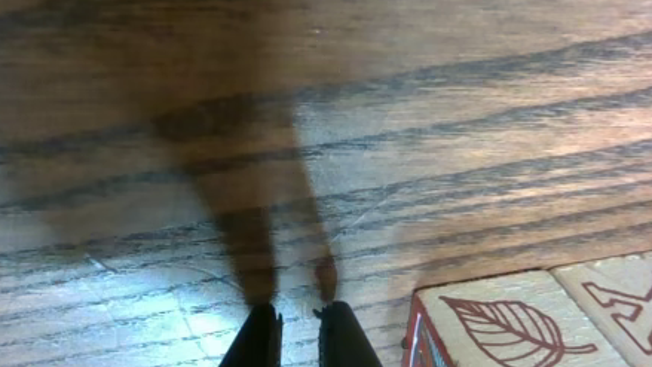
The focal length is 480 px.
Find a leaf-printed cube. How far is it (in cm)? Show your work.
Location: (511, 361)
Endpoints: (406, 347), (611, 347)
Size in the image = 611 − 406 = 205 px
Real size ≈ 3.9 cm
Distance from the camera = focal length × real size / size in the image = 480 × 3.9 / 205 = 9.1 cm
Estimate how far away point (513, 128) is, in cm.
8.4
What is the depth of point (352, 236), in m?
0.09
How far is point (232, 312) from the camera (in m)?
0.10
